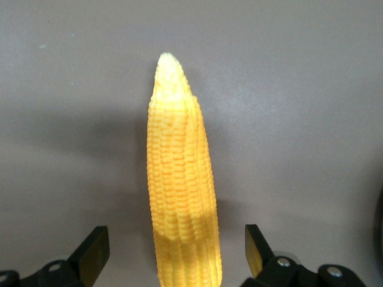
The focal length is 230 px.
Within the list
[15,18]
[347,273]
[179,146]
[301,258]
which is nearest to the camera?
[347,273]

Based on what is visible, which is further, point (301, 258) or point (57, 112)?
point (301, 258)

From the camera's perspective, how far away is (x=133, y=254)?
19.3 centimetres

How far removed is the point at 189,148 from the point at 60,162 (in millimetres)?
109

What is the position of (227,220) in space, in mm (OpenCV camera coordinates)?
(29, 63, 193)

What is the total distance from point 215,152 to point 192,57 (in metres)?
0.076

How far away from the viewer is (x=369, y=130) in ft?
0.616

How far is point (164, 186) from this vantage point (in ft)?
0.481

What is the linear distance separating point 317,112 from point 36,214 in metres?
0.241

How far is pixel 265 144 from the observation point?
0.187 meters

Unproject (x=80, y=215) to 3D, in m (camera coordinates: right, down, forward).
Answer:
(-0.092, 0.058, 0.187)

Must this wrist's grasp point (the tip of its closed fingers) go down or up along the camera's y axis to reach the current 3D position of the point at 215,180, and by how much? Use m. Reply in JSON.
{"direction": "up", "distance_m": 0.031}

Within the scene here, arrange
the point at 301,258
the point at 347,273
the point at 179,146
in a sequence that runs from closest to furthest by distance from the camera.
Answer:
the point at 347,273 → the point at 179,146 → the point at 301,258

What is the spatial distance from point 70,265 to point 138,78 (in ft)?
0.425

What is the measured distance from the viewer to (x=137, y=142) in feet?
0.600

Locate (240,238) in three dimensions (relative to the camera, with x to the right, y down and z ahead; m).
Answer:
(0.040, 0.079, 0.195)

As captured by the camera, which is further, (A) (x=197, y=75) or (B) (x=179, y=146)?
(A) (x=197, y=75)

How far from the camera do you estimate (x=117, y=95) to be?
17.8 cm

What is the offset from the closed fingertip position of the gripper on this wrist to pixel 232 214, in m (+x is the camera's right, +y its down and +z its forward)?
(0.043, -0.002, 0.028)

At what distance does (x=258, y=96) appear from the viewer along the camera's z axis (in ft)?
0.597

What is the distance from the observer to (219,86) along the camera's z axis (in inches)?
7.10

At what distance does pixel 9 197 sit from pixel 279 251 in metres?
0.227

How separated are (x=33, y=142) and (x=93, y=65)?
7.6 cm

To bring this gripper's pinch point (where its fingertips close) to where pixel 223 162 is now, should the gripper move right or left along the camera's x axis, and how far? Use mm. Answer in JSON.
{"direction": "right", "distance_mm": 35}

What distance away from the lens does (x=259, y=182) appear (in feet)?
0.623

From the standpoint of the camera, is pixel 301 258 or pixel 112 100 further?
pixel 301 258

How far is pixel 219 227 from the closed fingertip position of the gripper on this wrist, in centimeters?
4.5
